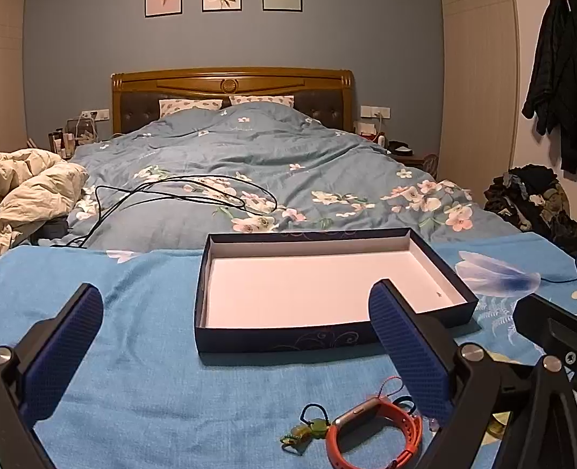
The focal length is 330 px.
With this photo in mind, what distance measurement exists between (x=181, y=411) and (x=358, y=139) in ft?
5.480

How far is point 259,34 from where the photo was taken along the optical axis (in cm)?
209.2

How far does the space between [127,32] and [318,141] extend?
1.763 meters

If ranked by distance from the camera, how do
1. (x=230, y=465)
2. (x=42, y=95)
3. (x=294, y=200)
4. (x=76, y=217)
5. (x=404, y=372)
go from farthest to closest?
(x=42, y=95), (x=294, y=200), (x=76, y=217), (x=230, y=465), (x=404, y=372)

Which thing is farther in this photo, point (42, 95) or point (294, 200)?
point (42, 95)

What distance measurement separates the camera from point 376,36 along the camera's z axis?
7.121 ft

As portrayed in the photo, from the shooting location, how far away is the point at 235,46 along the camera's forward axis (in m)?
2.110

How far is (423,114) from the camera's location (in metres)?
2.481

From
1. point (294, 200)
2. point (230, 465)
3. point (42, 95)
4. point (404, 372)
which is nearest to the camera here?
point (404, 372)

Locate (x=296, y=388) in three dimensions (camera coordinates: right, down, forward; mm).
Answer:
(11, 130, 259)

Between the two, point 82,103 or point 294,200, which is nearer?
point 294,200

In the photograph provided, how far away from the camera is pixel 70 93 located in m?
2.071

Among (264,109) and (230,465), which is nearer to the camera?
(230,465)

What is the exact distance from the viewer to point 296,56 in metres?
2.189

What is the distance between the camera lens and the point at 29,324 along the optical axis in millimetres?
261

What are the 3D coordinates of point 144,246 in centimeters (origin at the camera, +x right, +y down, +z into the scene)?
(-26.4, 2.6, 57.5)

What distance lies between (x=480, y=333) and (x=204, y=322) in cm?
29.9

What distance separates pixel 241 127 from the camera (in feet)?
5.703

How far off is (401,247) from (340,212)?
17.78 inches

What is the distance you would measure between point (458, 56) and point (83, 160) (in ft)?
8.729

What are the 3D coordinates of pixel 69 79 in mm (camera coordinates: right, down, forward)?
(-1744, -1219, 2018)

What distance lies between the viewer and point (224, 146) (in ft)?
4.174

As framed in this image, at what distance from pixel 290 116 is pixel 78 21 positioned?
1.899m
